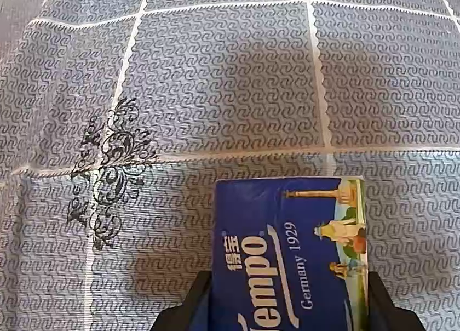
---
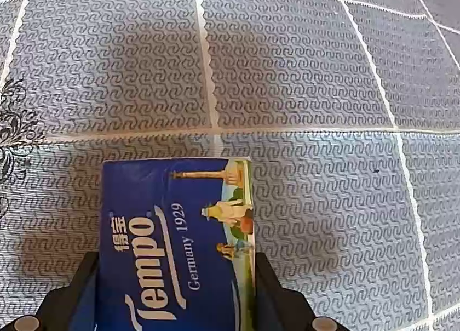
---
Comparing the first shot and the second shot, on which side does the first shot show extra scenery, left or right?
left
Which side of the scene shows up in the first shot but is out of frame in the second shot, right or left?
left
